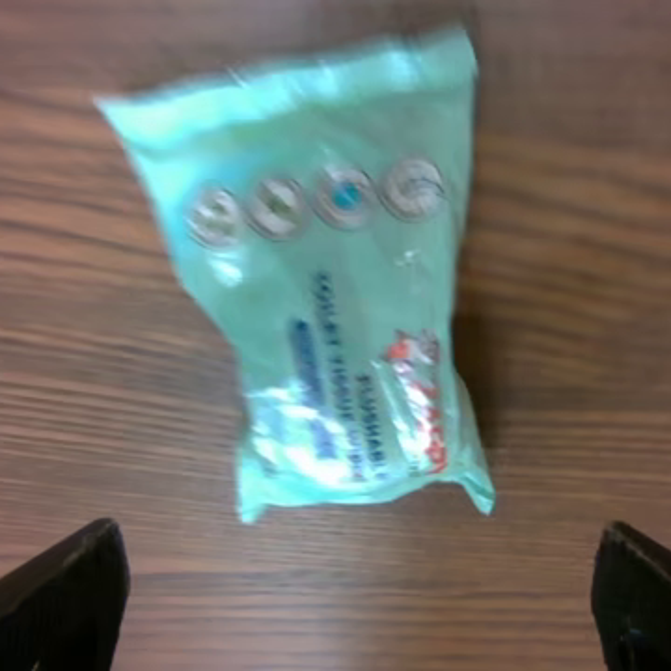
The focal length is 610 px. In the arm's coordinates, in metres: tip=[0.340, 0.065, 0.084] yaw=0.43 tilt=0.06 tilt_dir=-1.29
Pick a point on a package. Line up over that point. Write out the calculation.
Package: at (301, 155)
Going straight down, the gripper lands at: (359, 366)
Offset right in the image ≈ -0.014 m
Offset up in the image ≈ 0.047 m
Image right, in the arm's axes = (cos(yaw), sin(yaw)) = (cos(0.43), sin(0.43)) = (0.909, 0.417)
Image up, in the arm's axes = (-sin(yaw), cos(yaw)) = (-0.417, 0.909)
Move = offset right × image right + offset up × image up = -0.014 × (0.909, 0.417) + 0.047 × (-0.417, 0.909) = (-0.032, 0.037) m
New position = tip + move = (0.340, 0.065) + (-0.032, 0.037) = (0.308, 0.102) m
Length of the move = √((-0.032)² + 0.037²) = 0.049 m
Lined up before the move (within 0.02 m)? 0.049 ≥ 0.02, so no
